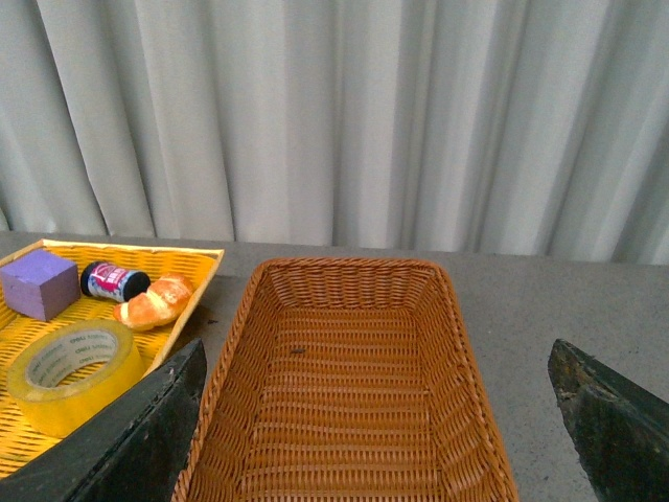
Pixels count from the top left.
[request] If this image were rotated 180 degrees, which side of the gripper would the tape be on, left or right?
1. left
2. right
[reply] 2
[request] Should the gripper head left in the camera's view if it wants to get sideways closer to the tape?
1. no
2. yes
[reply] 2
